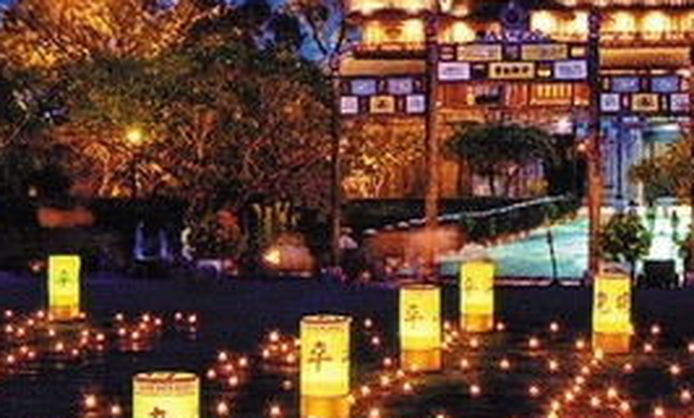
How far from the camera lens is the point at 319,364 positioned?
1200cm

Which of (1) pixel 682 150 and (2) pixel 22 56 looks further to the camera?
(2) pixel 22 56

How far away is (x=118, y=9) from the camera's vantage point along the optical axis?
4480 centimetres

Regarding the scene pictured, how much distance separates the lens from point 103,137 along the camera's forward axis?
30186 millimetres

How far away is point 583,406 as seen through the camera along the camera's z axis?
43.2 ft

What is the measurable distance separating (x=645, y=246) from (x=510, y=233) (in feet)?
44.5

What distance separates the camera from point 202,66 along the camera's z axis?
28.5 metres

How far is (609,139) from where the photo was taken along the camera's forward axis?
5894 centimetres

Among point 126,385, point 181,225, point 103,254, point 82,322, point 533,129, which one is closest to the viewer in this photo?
point 126,385

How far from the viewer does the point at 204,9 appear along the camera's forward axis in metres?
49.2

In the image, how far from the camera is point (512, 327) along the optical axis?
18.9 metres

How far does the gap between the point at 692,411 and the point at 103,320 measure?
357 inches

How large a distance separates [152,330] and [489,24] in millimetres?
51434

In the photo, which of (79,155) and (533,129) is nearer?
(79,155)

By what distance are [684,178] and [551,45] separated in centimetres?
498

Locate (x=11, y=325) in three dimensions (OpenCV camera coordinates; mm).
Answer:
(-4143, 1434, 19038)

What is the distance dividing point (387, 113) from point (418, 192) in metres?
21.2

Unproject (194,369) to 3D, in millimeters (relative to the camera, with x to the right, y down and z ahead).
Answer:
(-1511, 1586, 15302)

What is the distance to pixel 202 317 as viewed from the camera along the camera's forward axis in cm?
1996

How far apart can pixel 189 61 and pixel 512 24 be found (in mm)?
6481

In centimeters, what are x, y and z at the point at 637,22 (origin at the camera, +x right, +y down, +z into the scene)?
(1264, -812, 6723)

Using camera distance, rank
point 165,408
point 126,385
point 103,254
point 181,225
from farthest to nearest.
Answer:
1. point 181,225
2. point 103,254
3. point 126,385
4. point 165,408

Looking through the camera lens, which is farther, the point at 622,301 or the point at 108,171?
the point at 108,171
